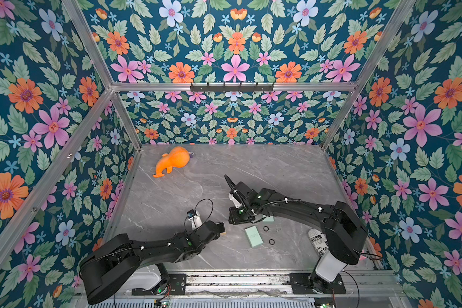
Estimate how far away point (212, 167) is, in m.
1.13
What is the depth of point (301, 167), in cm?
112.7
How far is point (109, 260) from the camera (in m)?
0.47
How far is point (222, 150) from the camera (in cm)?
120.3
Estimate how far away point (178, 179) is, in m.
1.07
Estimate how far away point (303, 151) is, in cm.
120.0
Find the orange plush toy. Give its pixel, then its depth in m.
(179, 157), 1.083 m
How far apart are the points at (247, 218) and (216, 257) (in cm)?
24.3
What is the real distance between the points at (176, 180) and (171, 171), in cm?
7.0
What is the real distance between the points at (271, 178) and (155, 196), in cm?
63.0
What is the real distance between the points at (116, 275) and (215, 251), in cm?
48.3
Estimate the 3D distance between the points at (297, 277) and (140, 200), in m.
0.79
